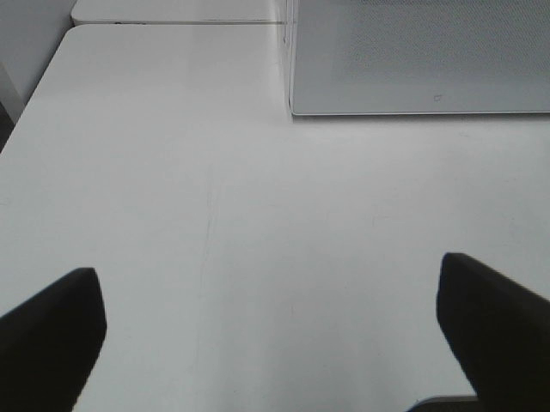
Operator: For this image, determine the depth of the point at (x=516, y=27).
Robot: 44.7 centimetres from the camera.
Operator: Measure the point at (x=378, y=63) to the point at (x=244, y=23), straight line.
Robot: Around 30.6 centimetres.
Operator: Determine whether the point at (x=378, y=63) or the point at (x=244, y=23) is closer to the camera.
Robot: The point at (x=378, y=63) is closer.
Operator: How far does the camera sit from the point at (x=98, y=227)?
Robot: I'd say 42.8 centimetres.
